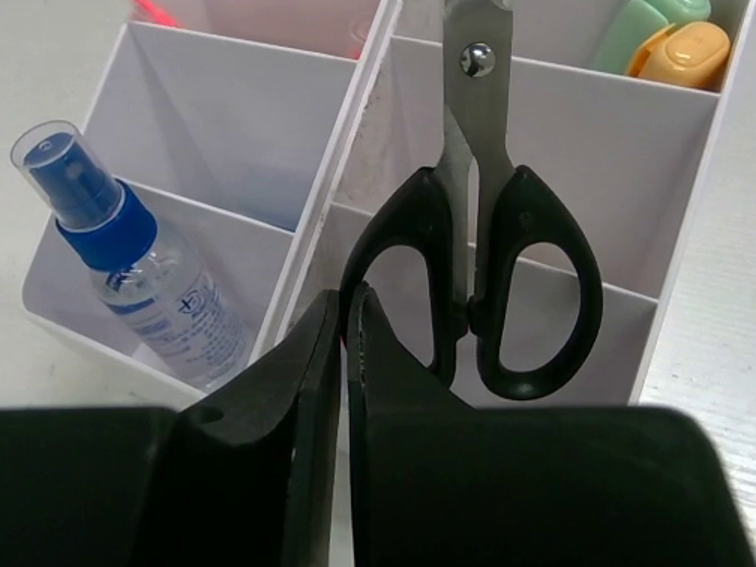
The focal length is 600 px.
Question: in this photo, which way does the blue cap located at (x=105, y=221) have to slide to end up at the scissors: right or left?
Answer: Right.

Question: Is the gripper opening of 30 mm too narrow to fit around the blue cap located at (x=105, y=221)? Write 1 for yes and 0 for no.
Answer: 0

